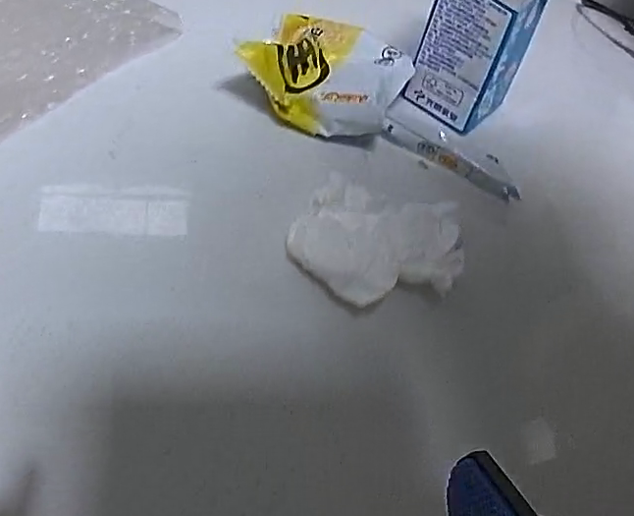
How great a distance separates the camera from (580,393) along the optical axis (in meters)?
0.22

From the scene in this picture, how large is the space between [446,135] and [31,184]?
18.9 centimetres

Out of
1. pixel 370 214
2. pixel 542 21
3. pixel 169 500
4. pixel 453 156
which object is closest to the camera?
pixel 169 500

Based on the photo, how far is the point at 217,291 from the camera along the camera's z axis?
205 millimetres

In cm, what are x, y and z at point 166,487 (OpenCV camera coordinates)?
(-4.1, 6.4, 15.7)

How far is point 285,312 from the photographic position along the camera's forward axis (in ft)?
0.68

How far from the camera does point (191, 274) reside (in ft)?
0.68

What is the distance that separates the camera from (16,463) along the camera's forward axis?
148mm

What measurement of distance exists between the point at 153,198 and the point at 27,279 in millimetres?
60

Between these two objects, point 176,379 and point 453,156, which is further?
point 453,156

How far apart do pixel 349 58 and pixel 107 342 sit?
18.8 centimetres

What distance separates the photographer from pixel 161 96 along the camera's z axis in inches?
10.54

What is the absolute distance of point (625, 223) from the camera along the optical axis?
1.000ft

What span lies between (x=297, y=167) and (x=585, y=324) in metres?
0.14

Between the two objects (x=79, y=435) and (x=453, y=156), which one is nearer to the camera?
(x=79, y=435)

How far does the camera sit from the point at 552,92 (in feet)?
1.24

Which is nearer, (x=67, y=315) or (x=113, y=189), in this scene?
(x=67, y=315)

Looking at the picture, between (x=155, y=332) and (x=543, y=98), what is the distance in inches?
11.79

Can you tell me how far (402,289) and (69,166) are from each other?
140 millimetres

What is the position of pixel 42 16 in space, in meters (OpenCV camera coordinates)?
(-0.146, -0.138, 0.291)

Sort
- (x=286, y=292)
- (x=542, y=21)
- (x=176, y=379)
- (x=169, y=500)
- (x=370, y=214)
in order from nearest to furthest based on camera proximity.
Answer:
(x=169, y=500) → (x=176, y=379) → (x=286, y=292) → (x=370, y=214) → (x=542, y=21)

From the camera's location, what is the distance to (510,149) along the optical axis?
315 mm

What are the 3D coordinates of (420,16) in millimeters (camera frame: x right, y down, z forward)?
(78, -168, 398)
